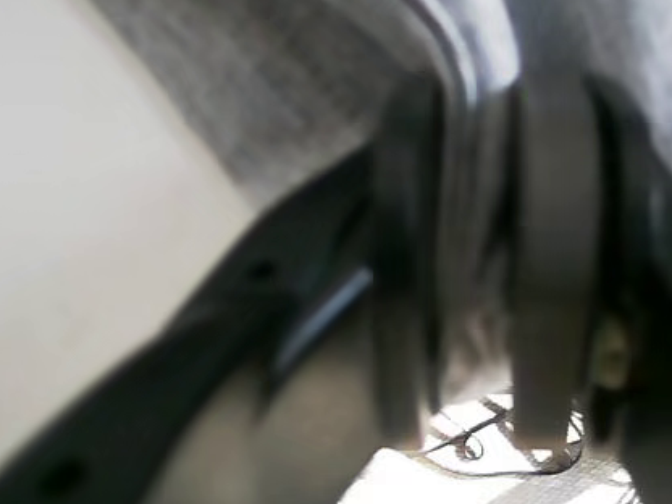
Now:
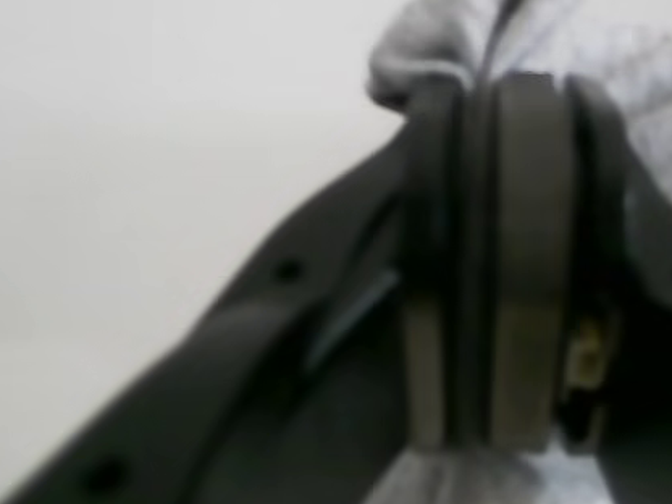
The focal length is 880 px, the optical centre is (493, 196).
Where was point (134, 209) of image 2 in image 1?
out of view
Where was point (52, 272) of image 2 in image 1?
out of view
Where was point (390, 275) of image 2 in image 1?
on the gripper
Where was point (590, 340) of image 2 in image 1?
on the gripper
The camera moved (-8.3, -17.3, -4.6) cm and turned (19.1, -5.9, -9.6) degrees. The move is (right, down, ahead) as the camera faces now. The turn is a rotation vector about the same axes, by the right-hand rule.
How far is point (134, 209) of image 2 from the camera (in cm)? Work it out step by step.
In image 1: out of view, so can't triangulate
Depth by eye ≈ 24.0 cm
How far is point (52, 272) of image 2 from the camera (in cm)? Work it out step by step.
In image 1: out of view, so can't triangulate
Depth by eye ≈ 24.6 cm
